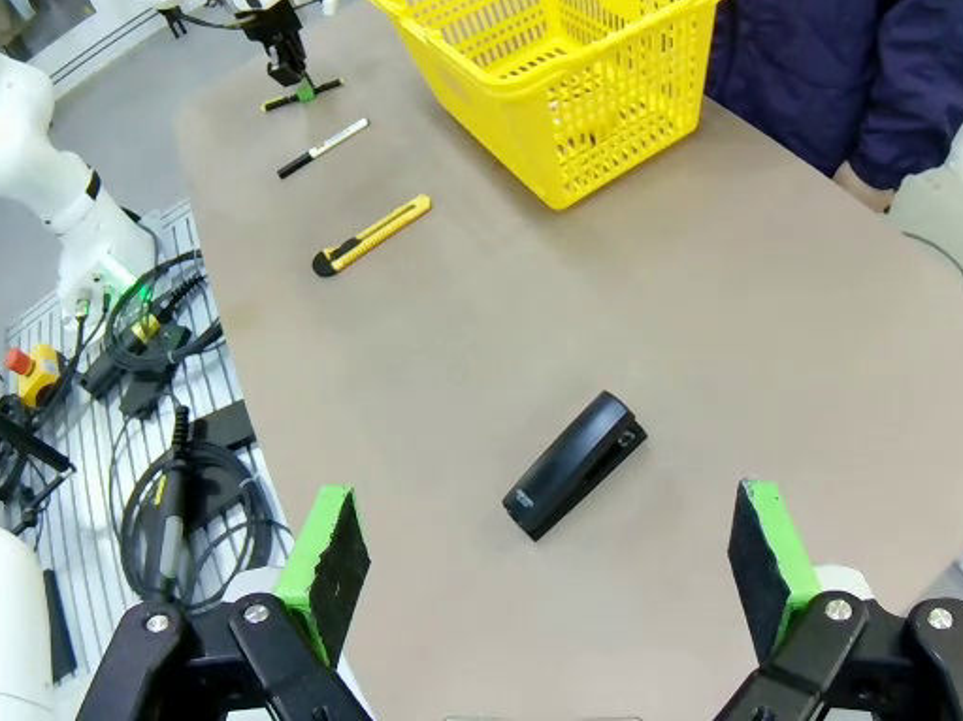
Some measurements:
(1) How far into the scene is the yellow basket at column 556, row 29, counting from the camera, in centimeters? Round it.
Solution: The yellow basket at column 556, row 29 is at a depth of 86 cm.
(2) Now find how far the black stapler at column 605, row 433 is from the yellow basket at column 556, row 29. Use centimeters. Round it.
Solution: Measured in 3D, the distance from the yellow basket at column 556, row 29 to the black stapler at column 605, row 433 is 59 cm.
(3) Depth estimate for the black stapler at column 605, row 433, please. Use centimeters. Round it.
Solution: Relative to the camera, the black stapler at column 605, row 433 sits at a depth of 47 cm.
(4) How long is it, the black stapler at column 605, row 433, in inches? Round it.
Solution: Taking its longest dimension, the black stapler at column 605, row 433 measures about 4 in.
